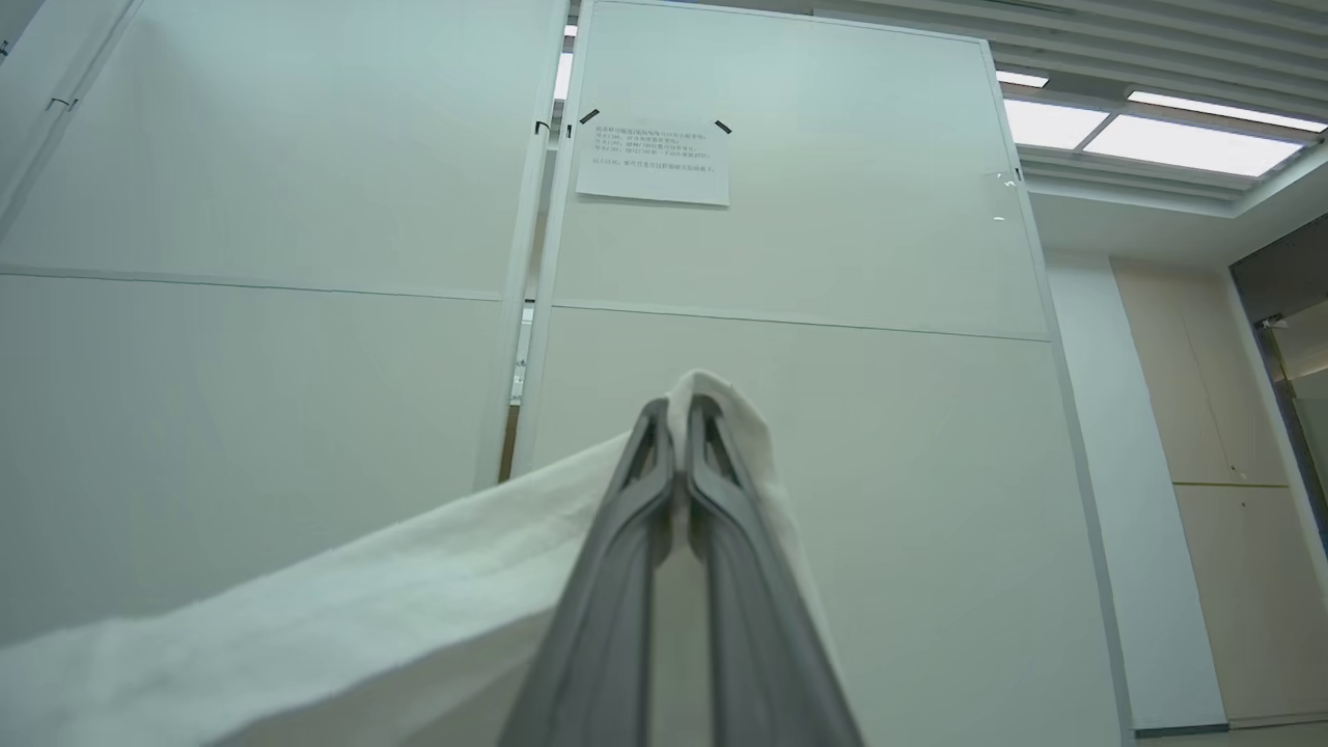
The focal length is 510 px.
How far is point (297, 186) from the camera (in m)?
0.91
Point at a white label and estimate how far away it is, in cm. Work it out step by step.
Pixel: (652, 159)
Edges: (581, 154), (729, 164)
Apparent size = √((729 − 581)² + (164 − 154)²) = 148 px
True size ≈ 29.8 cm
Distance from the camera = focal length × true size ÷ apparent size = 510 × 29.8 ÷ 148 = 102.7 cm
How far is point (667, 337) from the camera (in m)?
0.91
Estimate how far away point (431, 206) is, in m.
0.93
